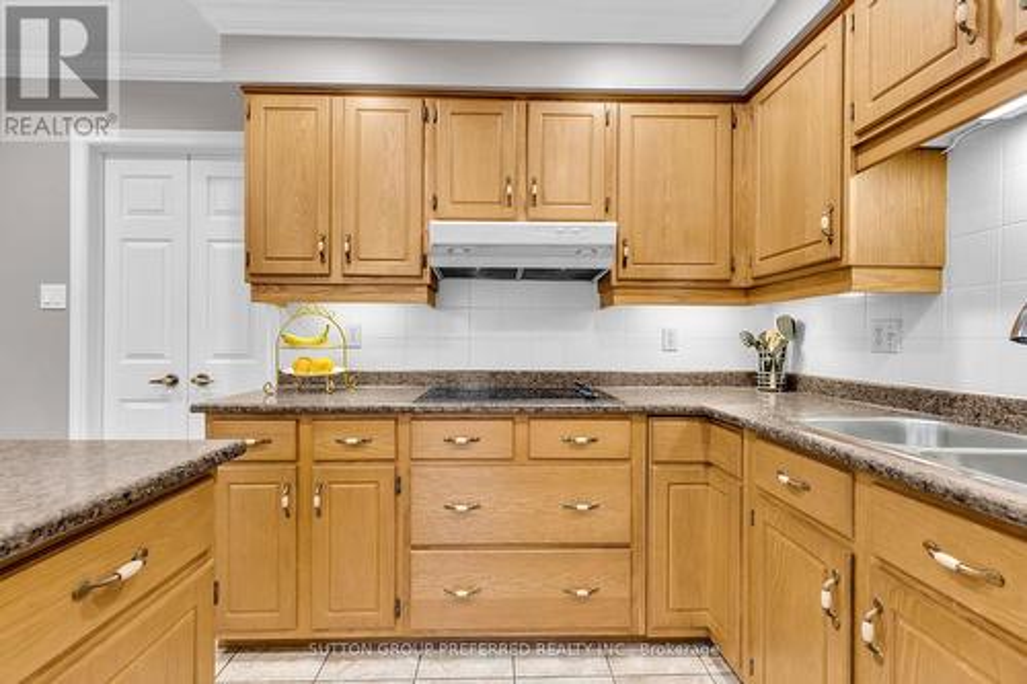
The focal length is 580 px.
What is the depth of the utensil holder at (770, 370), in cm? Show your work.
Edge pixels: (771, 351), (771, 391)
Actual size ≈ 18.2 cm
Size in the image = 391 - 351 = 40 px
Depth = focal length × actual size / size in the image = 580 × 18.2 / 40 = 263.9 cm
